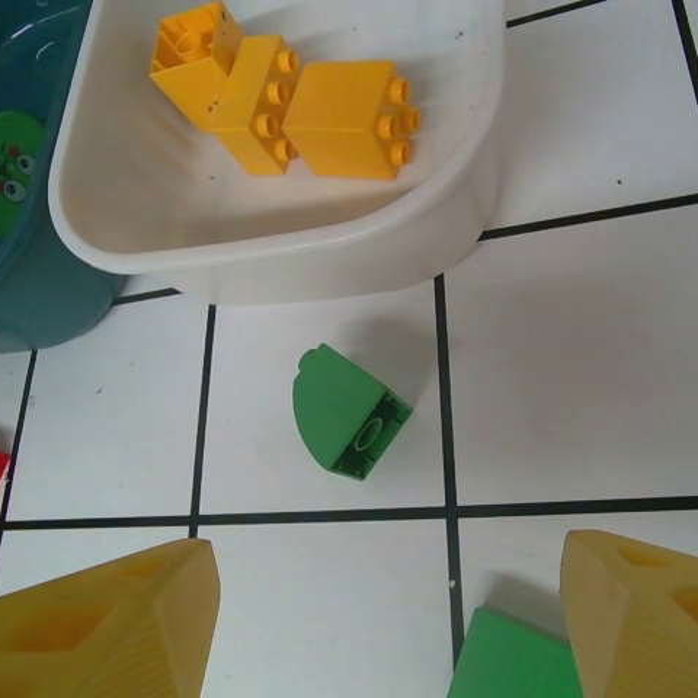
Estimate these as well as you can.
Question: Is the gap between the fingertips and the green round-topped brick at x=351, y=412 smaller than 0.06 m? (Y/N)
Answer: N

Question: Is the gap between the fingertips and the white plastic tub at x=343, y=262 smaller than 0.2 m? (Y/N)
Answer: Y

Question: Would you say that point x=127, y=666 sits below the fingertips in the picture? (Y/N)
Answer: Y

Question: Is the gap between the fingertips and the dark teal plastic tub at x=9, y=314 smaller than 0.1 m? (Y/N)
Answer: N

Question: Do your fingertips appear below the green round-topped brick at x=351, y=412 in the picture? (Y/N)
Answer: Y

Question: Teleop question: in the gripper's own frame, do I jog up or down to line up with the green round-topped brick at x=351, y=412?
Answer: down

